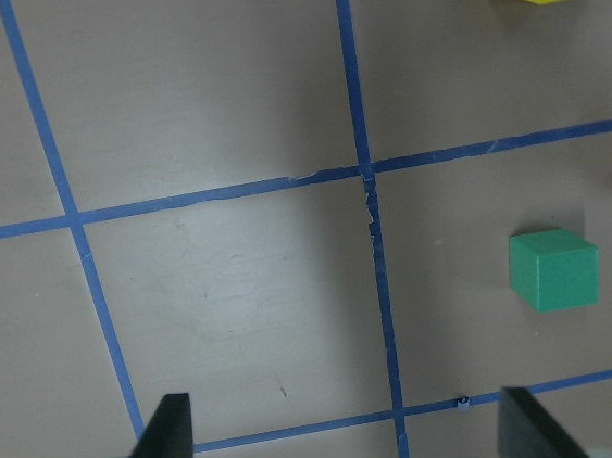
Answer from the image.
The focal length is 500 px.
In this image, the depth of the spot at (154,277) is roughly 423 mm.
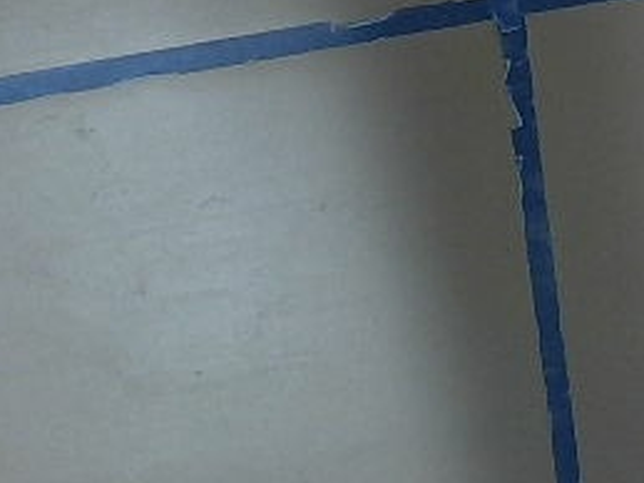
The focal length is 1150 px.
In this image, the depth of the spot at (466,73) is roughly 414 mm.
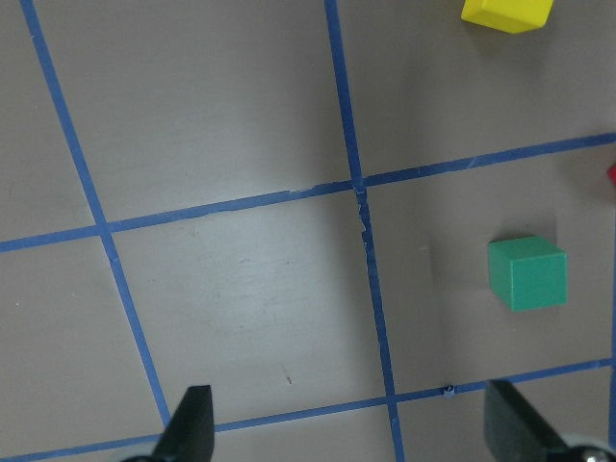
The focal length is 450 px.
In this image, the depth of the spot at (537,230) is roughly 423 mm.
